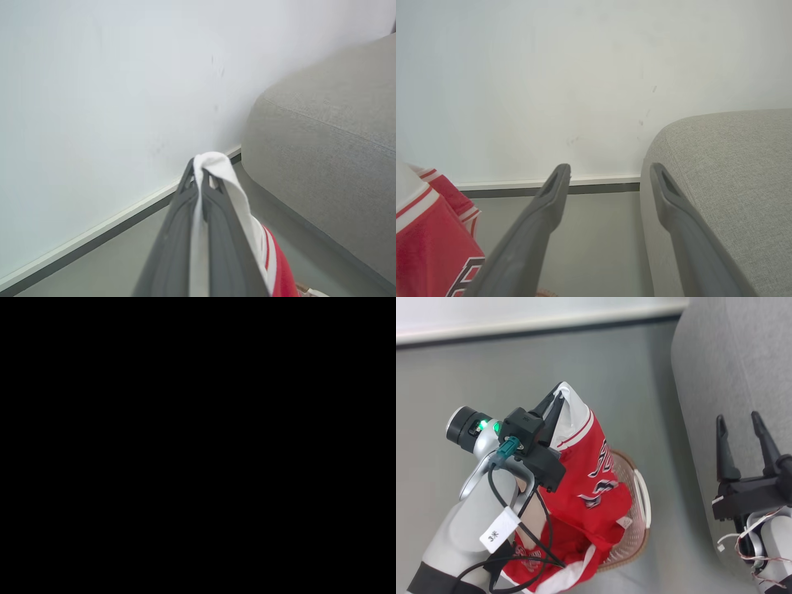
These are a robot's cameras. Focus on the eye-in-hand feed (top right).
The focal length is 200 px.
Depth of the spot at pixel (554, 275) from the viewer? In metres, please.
around 0.478 m
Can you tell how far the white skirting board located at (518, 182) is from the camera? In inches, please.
around 26.3 in
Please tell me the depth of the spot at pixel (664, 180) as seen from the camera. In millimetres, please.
around 93 mm
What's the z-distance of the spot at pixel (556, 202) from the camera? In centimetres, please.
around 9.4 cm
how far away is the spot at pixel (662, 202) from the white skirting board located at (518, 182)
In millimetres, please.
around 652 mm
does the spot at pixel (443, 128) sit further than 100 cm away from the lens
no
